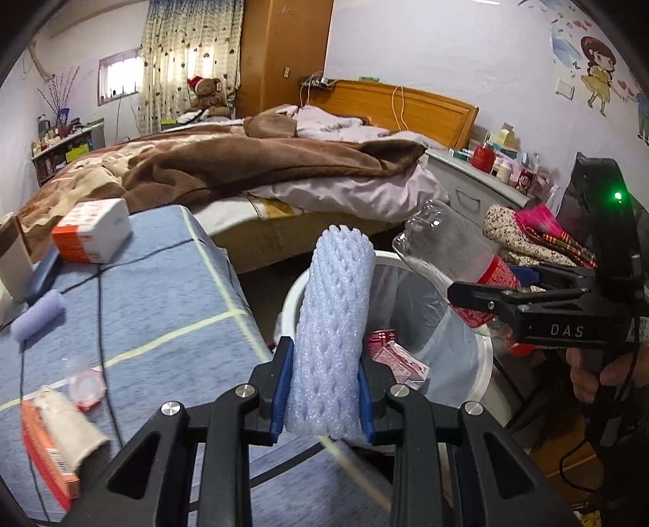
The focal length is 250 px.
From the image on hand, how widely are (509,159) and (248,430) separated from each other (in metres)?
1.13

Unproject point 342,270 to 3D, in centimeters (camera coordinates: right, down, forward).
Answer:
(1.1, -0.4, 12.3)

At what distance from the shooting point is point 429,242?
0.554 feet

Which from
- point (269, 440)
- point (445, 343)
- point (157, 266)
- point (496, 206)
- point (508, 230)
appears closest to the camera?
point (269, 440)

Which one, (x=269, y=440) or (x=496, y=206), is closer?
(x=269, y=440)

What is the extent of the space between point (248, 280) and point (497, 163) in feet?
3.10

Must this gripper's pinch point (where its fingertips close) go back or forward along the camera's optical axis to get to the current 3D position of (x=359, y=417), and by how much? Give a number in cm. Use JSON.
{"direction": "back", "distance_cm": 4.8}

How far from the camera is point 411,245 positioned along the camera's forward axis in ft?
0.58

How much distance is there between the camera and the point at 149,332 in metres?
0.21

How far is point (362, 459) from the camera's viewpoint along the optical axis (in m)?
0.16

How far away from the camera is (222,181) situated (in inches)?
24.29

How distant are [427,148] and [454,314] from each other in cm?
74.9

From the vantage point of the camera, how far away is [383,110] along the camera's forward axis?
119.1 cm

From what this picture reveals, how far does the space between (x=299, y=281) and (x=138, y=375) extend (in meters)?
0.20

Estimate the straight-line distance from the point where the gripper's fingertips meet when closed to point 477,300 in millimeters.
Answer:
103

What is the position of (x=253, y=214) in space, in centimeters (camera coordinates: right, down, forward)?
(-17.3, -16.8, 61.2)

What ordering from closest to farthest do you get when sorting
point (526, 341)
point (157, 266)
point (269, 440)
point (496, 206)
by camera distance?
point (269, 440) → point (526, 341) → point (157, 266) → point (496, 206)

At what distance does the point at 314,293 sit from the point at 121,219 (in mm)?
367

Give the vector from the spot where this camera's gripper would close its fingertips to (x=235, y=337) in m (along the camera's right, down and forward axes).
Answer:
(-0.080, 0.019, 0.091)

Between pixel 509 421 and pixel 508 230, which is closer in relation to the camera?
pixel 508 230

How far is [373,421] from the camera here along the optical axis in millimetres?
67

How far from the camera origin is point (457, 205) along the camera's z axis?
0.73 meters

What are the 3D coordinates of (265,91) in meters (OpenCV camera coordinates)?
(-0.434, -1.470, 1.503)

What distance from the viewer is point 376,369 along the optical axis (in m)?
0.09

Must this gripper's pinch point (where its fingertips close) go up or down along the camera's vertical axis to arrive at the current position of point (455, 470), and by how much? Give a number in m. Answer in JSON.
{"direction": "down", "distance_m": 0.022}

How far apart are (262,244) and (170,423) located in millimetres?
634
